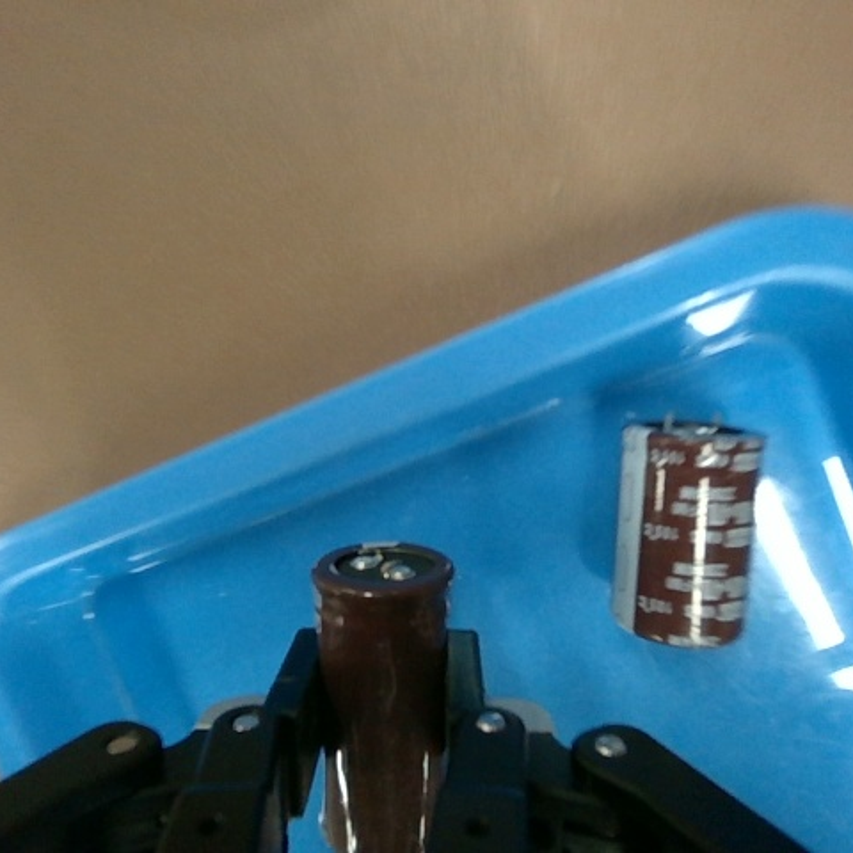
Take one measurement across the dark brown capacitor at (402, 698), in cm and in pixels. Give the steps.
Real size ≈ 2.2 cm
Endpoints: (329, 698), (443, 698)
Size in pixels = 443 − 329 = 114 px
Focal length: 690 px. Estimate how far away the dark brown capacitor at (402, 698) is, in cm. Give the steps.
Depth = focal length × real size ÷ size in pixels = 690 × 2.2 ÷ 114 = 13.3 cm
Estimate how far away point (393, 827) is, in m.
0.135
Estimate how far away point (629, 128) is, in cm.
16.4
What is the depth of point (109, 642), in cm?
21.3
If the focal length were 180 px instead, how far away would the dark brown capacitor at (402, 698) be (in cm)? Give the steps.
Depth = focal length × real size ÷ size in pixels = 180 × 2.2 ÷ 114 = 3.5 cm
